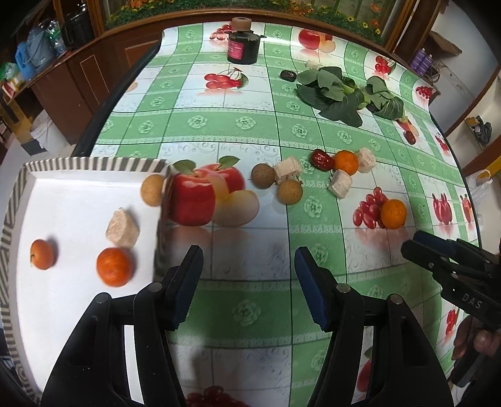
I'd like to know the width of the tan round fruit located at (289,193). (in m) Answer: 0.023
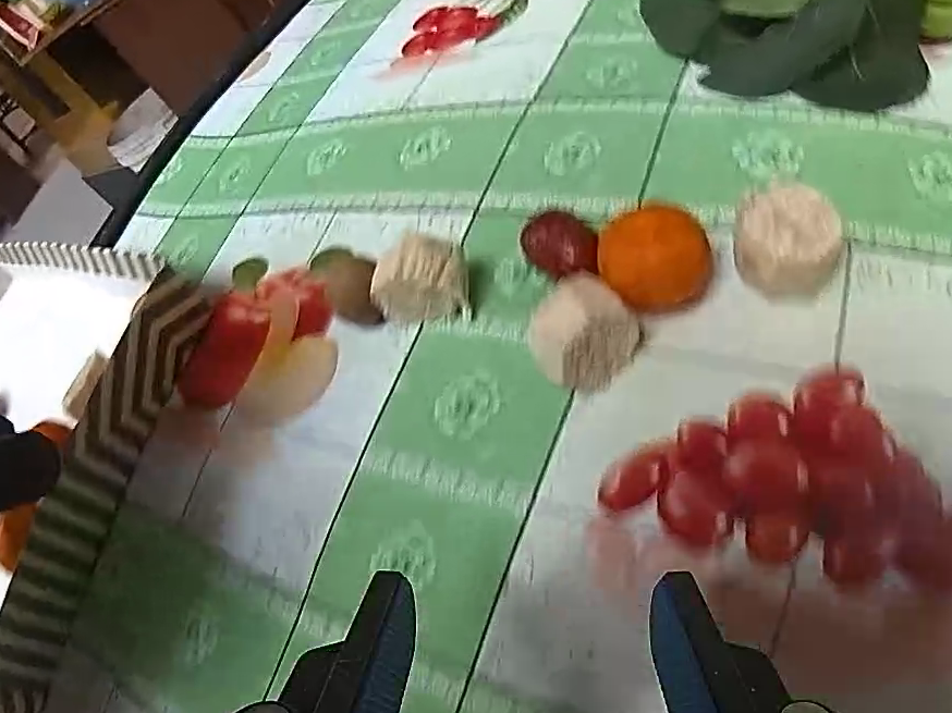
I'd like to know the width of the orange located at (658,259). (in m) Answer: 0.030
